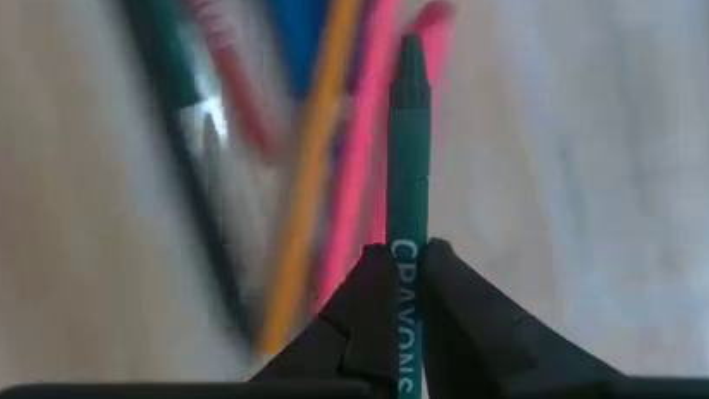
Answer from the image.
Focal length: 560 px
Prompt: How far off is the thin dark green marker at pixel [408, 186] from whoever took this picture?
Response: 100 mm

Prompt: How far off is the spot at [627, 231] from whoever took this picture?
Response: 262 mm

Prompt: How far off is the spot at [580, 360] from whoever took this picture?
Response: 65 mm

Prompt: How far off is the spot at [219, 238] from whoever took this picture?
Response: 175 mm

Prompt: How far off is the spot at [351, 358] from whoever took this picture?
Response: 64 mm

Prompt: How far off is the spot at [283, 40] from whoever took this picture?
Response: 173 mm

